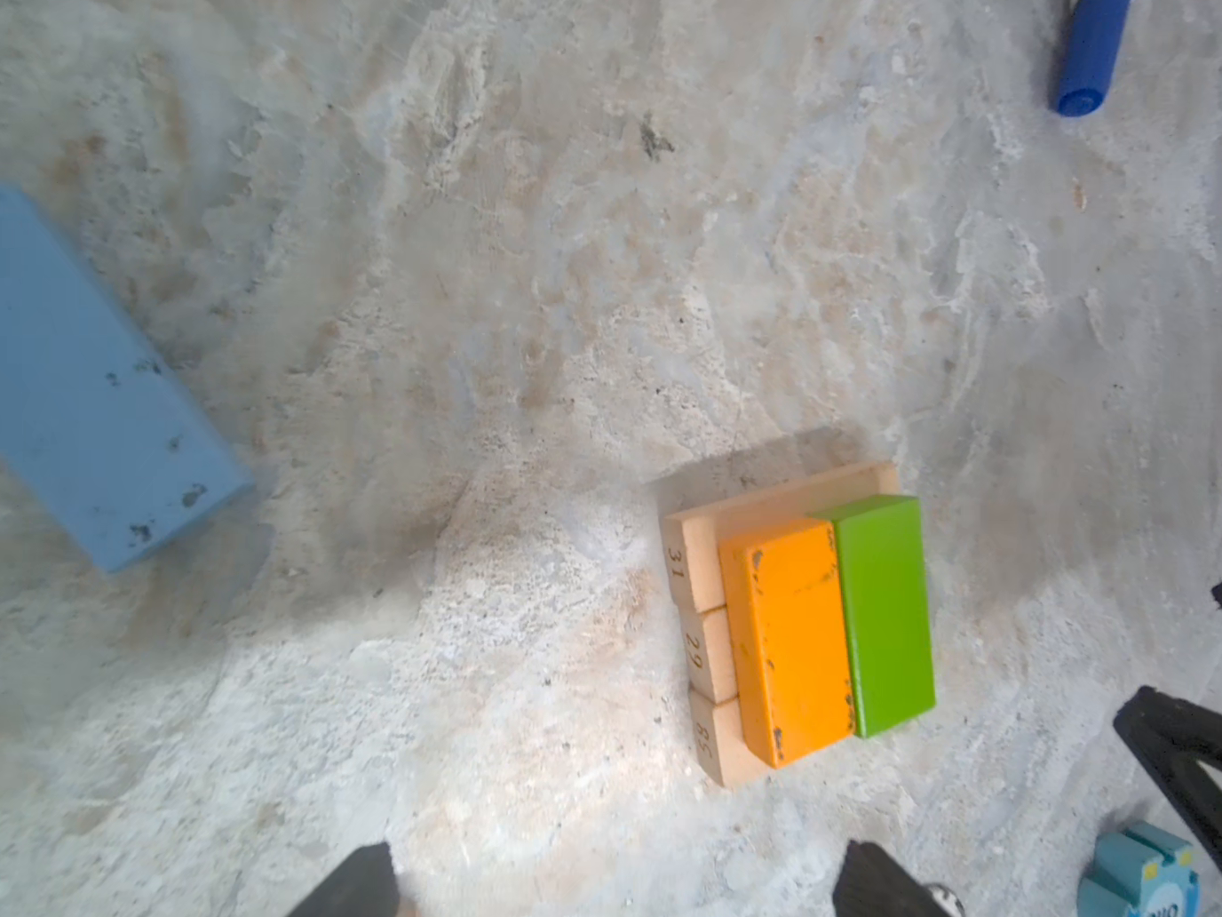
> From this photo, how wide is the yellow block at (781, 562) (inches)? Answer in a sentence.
The physical width of the yellow block at (781, 562) comes out to 1.2 in.
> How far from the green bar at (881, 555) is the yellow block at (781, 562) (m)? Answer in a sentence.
distance from the yellow block at (781, 562) to the green bar at (881, 555) is roughly 0.033 m
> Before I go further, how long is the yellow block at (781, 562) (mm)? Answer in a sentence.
Physically, the yellow block at (781, 562) is about 59 mm in length.
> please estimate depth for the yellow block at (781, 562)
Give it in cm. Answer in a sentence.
The depth of the yellow block at (781, 562) is 15.4 cm.
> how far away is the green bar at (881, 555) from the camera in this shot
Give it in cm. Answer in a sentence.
Seen from the camera, the green bar at (881, 555) lies at a depth of 16.5 cm.
